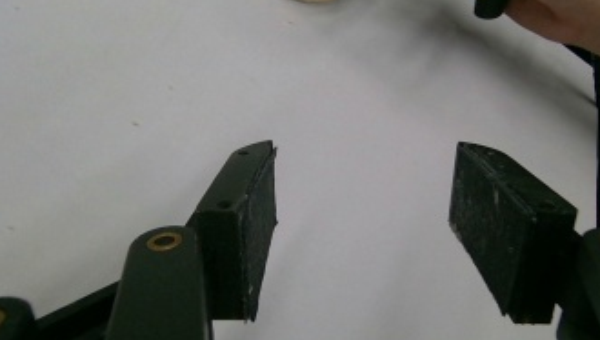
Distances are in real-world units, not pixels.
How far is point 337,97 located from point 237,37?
2.86 inches

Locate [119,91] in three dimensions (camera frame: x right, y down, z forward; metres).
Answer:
(-0.089, -0.039, 0.200)

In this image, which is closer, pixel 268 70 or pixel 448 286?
pixel 448 286

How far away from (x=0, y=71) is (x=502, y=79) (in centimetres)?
34.3

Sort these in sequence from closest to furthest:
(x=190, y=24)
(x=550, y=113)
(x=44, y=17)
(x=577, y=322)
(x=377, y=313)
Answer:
(x=577, y=322)
(x=377, y=313)
(x=44, y=17)
(x=190, y=24)
(x=550, y=113)

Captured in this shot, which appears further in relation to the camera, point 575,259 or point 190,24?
point 190,24

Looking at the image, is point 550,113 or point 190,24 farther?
point 550,113

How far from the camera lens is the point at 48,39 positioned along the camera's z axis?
20.2cm

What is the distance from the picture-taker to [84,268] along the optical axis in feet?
0.508

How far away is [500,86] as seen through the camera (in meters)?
0.321

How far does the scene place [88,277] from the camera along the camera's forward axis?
154mm

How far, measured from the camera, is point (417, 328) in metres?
0.186

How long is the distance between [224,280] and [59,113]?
0.490 ft

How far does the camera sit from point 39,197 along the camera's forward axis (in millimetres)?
163

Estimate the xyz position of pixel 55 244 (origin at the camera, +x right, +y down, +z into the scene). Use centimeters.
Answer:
(-9.3, 2.8, 15.6)

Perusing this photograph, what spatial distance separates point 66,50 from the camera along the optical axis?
0.665 ft

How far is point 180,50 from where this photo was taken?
0.747 ft

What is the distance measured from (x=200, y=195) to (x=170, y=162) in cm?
2.2

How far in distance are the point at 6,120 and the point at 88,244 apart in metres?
0.067

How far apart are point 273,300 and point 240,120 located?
96 millimetres

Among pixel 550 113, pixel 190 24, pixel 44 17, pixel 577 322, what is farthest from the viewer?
pixel 550 113

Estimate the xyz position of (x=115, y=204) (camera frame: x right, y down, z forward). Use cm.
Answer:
(-7.7, 1.5, 17.1)

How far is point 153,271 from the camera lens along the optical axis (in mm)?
64
